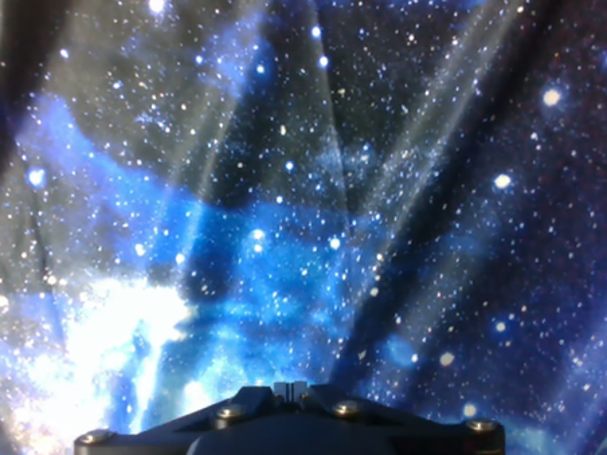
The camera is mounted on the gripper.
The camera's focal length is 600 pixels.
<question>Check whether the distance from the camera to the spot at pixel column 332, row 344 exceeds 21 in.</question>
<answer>no</answer>
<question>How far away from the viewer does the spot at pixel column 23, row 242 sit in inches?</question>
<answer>Roughly 15.8 in from the viewpoint.</answer>
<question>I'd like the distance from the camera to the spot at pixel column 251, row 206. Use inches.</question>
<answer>That's 15.1 in.</answer>
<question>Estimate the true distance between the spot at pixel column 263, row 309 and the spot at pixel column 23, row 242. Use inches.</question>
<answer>About 6.4 in, straight-line.</answer>
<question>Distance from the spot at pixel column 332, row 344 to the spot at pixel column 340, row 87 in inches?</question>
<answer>My estimate is 6.3 in.</answer>
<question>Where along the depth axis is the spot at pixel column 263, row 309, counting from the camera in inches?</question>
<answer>It's roughly 15.5 in from the lens.</answer>
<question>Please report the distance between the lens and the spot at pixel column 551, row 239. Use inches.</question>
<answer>14.6 in from the camera.</answer>
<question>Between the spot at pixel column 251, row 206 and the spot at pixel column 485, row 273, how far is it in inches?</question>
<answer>The distance is about 5.9 in.</answer>
